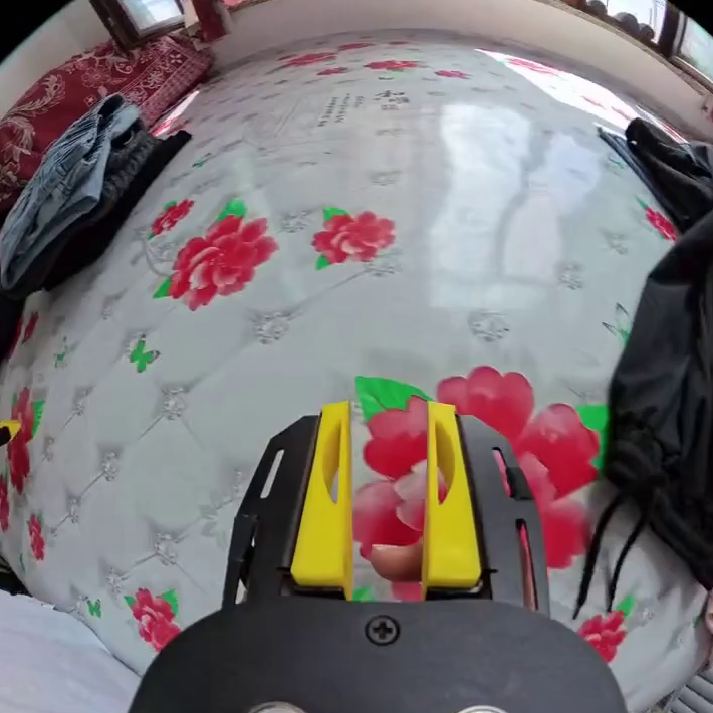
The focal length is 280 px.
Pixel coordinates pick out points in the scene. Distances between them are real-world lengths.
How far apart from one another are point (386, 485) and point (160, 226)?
0.48 meters

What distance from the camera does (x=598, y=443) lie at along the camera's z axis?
0.17 meters

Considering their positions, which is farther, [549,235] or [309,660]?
[549,235]

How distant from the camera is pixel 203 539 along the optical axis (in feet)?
0.61

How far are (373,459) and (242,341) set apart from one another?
15.6cm

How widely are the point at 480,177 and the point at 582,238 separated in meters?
0.14

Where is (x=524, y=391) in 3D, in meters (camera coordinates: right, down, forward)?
(0.129, 0.022, 0.192)

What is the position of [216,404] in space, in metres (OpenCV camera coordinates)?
(-0.124, 0.038, 0.229)

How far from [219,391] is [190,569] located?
164 mm

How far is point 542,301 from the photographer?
0.721 feet

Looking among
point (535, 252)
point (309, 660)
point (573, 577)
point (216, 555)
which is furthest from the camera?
point (535, 252)

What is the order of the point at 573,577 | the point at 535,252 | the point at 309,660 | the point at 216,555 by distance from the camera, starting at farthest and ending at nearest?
the point at 535,252, the point at 216,555, the point at 573,577, the point at 309,660

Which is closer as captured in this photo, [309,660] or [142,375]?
[309,660]

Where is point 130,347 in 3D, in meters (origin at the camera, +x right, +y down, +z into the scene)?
(-0.270, -0.023, 0.280)

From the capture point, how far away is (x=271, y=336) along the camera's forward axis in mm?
245

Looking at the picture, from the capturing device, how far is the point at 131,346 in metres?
0.28

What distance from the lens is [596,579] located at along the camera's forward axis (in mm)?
121

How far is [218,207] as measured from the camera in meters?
0.35

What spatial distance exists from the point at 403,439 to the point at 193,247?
33.9 centimetres

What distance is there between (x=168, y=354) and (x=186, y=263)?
0.12 metres

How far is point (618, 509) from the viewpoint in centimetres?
14.1

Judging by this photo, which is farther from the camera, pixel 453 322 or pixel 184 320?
pixel 184 320

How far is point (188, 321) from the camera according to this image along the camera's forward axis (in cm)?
27.2
